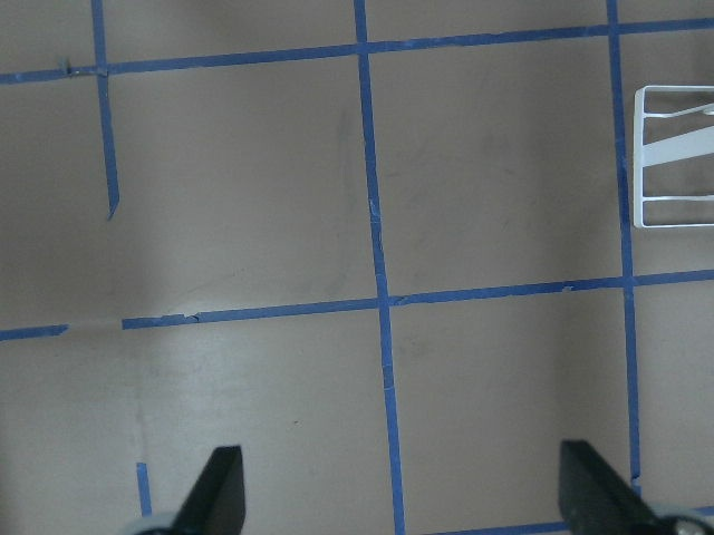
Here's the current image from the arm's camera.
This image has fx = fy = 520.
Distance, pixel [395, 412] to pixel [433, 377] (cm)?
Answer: 5.1 cm.
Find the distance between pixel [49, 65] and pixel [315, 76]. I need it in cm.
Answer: 24.6 cm.
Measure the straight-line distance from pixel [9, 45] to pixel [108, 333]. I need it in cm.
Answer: 28.3 cm.
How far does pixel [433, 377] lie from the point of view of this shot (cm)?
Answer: 50.4 cm.
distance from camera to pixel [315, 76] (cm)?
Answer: 48.3 cm.
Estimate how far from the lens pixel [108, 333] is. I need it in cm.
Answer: 49.6 cm.
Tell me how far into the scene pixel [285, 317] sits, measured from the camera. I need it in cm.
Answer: 49.8 cm.
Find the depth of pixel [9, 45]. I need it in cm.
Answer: 47.7 cm.
